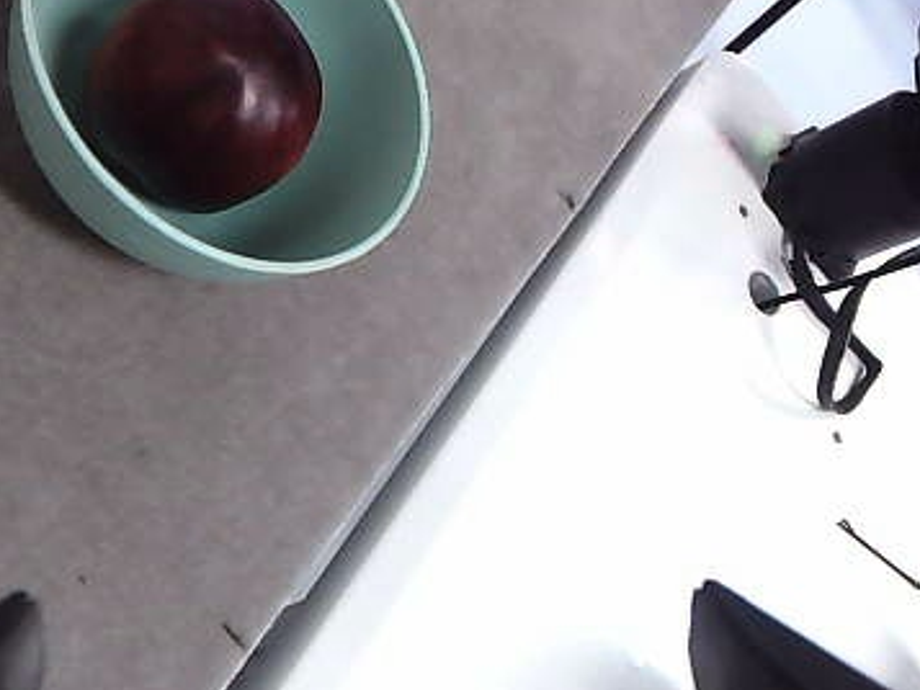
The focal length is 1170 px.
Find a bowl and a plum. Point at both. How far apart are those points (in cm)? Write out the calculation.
Bowl: at (390, 209), depth ≈ 32.0 cm
Plum: at (202, 91), depth ≈ 29.7 cm
Gap across the image ≈ 5.6 cm
Depth gap = 32.0 - 29.7 = 2.3 cm
Distance = sqrt(gap across the image^2 + depth gap^2) = sqrt(5.6^2 + 2.3^2) = 6.1 cm
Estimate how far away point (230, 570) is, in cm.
32.4
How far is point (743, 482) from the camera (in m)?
0.461
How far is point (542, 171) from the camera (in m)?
0.445
